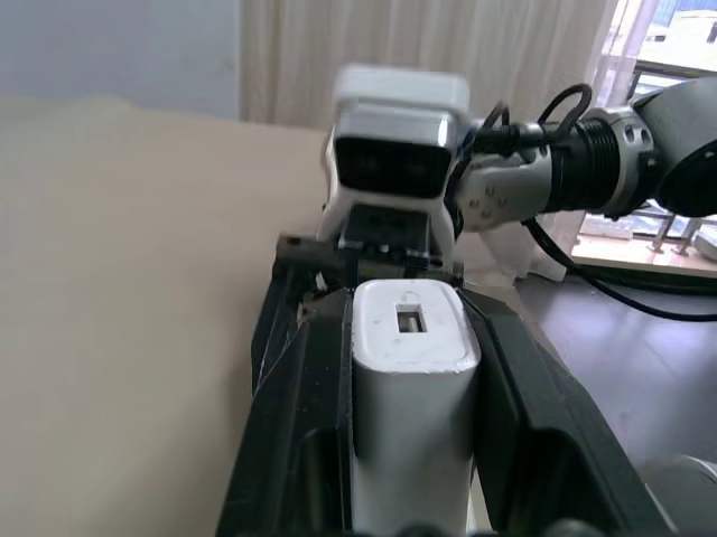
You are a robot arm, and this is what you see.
white charger visible = Yes
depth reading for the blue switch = Blue switch not found
